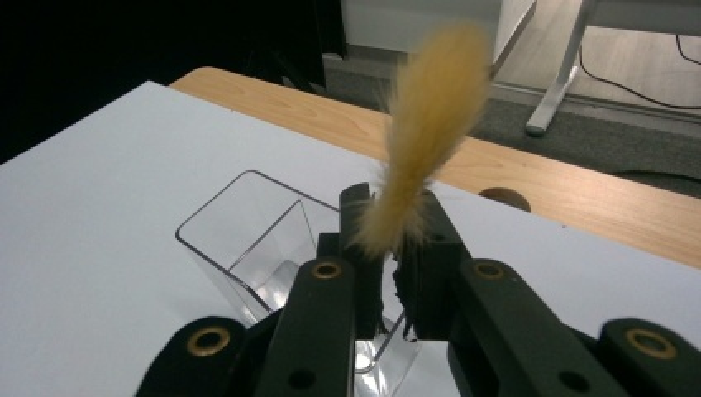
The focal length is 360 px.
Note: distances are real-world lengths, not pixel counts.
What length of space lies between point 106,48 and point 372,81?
1193 mm

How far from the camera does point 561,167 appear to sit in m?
0.360

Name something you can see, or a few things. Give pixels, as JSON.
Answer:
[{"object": "clear plastic organizer", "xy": [248, 222]}, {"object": "makeup brush", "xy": [430, 108]}]

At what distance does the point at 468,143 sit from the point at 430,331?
0.353 metres

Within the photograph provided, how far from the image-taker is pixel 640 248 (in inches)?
11.36

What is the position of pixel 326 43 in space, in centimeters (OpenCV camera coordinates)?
(-12.6, -83.8, 194.8)

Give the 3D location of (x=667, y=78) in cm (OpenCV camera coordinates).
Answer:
(134.1, -50.5, 151.0)

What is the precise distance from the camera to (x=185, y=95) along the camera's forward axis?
1.697 ft

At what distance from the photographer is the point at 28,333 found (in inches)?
11.13

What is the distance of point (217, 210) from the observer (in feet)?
0.706

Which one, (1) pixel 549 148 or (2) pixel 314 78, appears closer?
(1) pixel 549 148

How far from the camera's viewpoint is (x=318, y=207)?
0.662 feet

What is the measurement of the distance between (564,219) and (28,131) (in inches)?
40.10

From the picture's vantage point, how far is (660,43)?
1.698m

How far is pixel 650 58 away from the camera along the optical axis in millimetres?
1622

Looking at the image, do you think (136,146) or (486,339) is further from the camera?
(136,146)

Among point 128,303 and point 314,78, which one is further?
point 314,78

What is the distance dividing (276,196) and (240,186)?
0.078 feet
